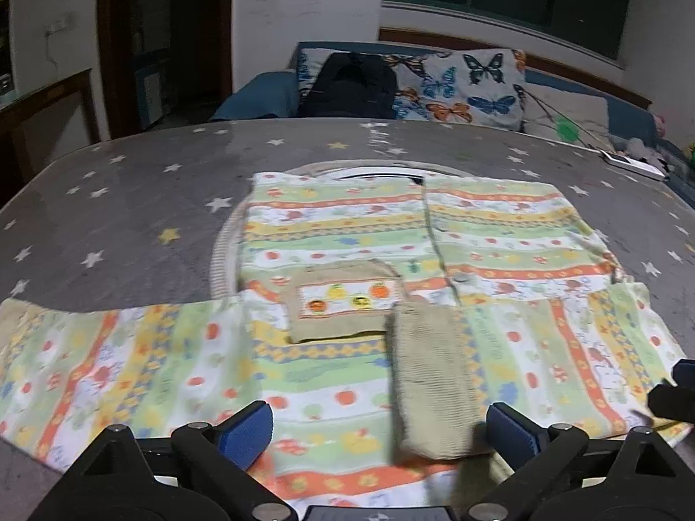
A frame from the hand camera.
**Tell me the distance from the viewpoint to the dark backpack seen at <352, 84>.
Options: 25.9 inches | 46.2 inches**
46.2 inches

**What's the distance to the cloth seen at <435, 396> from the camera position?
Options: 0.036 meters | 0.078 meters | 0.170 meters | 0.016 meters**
0.170 meters

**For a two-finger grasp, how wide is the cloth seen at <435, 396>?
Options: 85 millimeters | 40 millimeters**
40 millimeters

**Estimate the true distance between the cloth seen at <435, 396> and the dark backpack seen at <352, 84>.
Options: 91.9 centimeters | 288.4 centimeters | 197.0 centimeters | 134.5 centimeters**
134.5 centimeters

